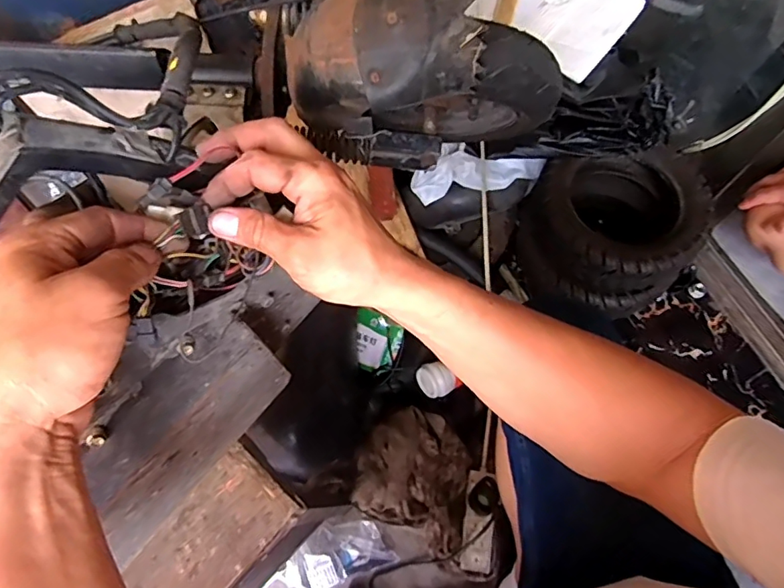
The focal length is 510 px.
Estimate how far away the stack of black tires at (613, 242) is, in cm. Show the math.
Opposite edges: (516, 224), (711, 224)
True span ≈ 31.5 cm
Span in the image = 711 − 516 = 195 px
Distance from the camera = focal length × true span / span in the image = 510 × 31.5 / 195 = 82.4 cm
